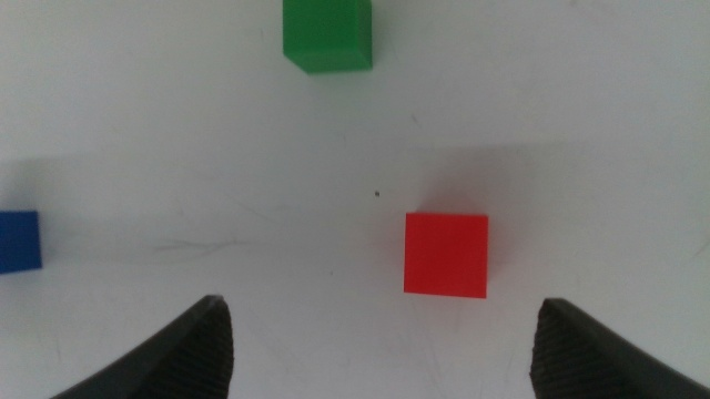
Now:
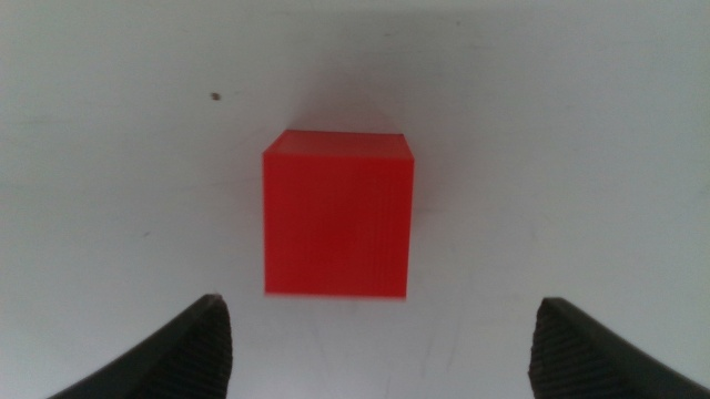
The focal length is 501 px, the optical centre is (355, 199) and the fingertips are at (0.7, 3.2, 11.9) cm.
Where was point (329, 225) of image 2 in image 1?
[441, 252]
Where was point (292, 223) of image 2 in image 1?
[420, 251]
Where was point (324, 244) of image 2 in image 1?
[438, 263]
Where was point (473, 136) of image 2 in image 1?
[531, 216]
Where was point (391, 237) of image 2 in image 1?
[476, 261]
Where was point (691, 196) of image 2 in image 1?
[687, 255]
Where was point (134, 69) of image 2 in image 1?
[335, 180]
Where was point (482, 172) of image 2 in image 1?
[538, 238]
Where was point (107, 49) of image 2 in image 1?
[322, 169]
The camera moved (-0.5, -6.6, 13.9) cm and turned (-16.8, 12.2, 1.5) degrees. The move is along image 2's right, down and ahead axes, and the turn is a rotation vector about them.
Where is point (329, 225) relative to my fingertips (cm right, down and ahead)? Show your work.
Same point in image 1: (441, 252)
Lens distortion: small
Without the rotation = (441, 252) rotated by (16.8, -12.2, -1.5) degrees = (333, 103)
Parallax in y = 103 − 225 = -122 px
Pixels from centre = 103 − 199 = -96 px
Depth = (focal length × move down − pixels from centre × move ahead) ÷ parallax = (501 × (-6.6) − (-96) × 13.9) ÷ (-122) = (-3306.6 − (-1334.4)) ÷ (-122) = -1972.2 ÷ (-122) = 16.2 cm
Right of the camera = (x − centre x) × depth ÷ focal length = (329 − 355) × 16.2 ÷ 501 = -0.8 cm
Down from the camera = (y − centre y) × depth ÷ focal length = (225 − 199) × 16.2 ÷ 501 = 0.8 cm
From the fingertips = (right, down, depth) − fingertips = (-0.8, 0.8, 16.2) − (0.7, 3.2, 11.9) = (-1.5, -2.4, 4.3) cm
Between the fingers? no
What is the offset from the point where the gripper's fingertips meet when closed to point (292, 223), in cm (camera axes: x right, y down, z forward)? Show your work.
Same point in image 1: (420, 251)
Lens distortion: small
Without the rotation = (420, 251) rotated by (16.8, -12.2, -1.5) degrees = (312, 102)
Parallax in y = 102 − 223 = -121 px
Pixels from centre = 102 − 199 = -97 px
Depth = (focal length × move down − pixels from centre × move ahead) ÷ parallax = (501 × (-6.6) − (-97) × 13.9) ÷ (-121) = (-3306.6 − (-1348.3)) ÷ (-121) = -1958.3 ÷ (-121) = 16.2 cm
Right of the camera = (x − centre x) × depth ÷ focal length = (292 − 355) × 16.2 ÷ 501 = -2.0 cm
Down from the camera = (y − centre y) × depth ÷ focal length = (223 − 199) × 16.2 ÷ 501 = 0.8 cm
From the fingertips = (right, down, depth) − fingertips = (-2.0, 0.8, 16.2) − (0.7, 3.2, 11.9) = (-2.7, -2.4, 4.3) cm
Between the fingers? no
